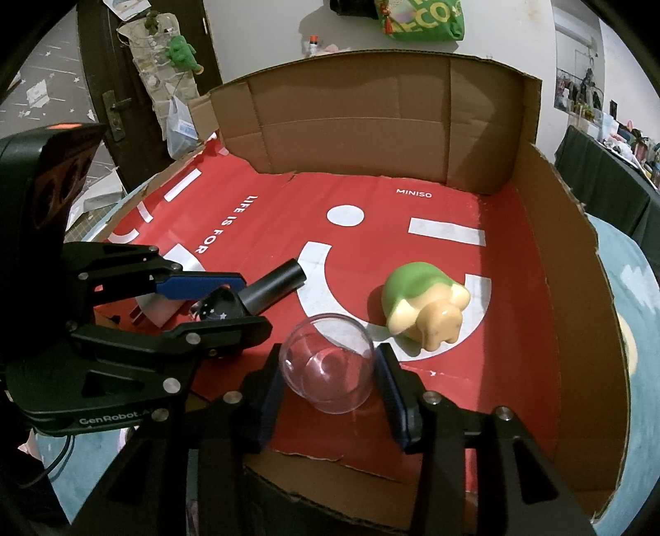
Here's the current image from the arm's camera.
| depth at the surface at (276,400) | 9 cm. |
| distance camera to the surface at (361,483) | 9 cm. |
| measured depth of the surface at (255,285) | 15 cm. |
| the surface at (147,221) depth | 21 cm. |
